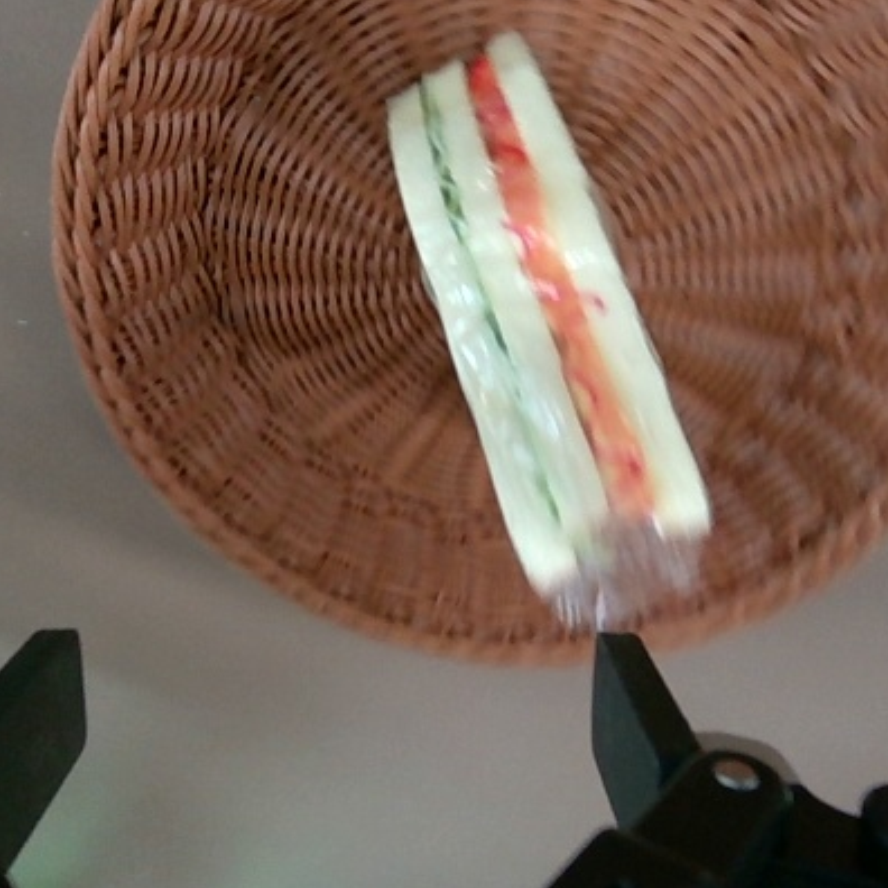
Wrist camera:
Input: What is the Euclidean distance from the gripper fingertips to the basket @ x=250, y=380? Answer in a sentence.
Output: Distance from the claw tips to the basket @ x=250, y=380 is estimated at 18.7 cm.
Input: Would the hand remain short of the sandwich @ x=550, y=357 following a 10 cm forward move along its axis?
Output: Nope.
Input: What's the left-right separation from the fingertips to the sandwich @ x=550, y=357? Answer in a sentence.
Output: Centering the tool tip on the sandwich @ x=550, y=357 calls for a sideways translation of 4.9 cm right.
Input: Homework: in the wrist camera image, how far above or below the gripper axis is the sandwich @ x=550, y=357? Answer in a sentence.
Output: For the arm to point straight at the sandwich @ x=550, y=357, its up/down shift in the gripper's own frame is 4.3 cm up.
